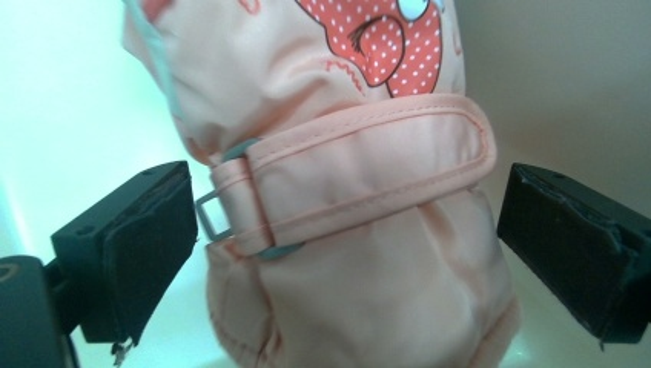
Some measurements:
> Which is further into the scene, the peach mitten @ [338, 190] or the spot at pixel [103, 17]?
the spot at pixel [103, 17]
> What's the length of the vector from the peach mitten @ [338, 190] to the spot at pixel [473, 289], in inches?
~1.7 inches
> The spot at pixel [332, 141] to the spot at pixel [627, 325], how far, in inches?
~2.6 inches
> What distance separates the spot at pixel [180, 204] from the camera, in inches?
~3.3 inches
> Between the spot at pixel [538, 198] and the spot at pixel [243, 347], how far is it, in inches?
~3.2 inches
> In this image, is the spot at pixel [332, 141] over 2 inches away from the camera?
yes
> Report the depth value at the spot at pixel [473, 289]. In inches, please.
~3.1 inches
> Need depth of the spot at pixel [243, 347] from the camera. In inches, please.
~3.3 inches
